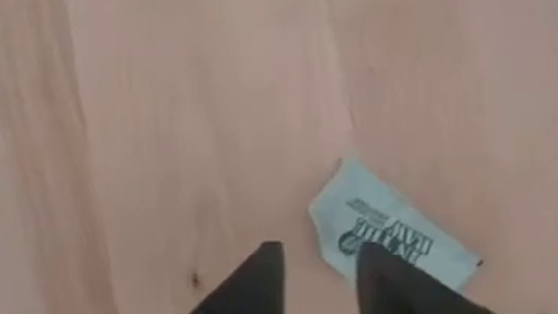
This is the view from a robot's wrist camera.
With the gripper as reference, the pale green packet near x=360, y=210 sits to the right.
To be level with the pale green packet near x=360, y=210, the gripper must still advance 0.07 meters.
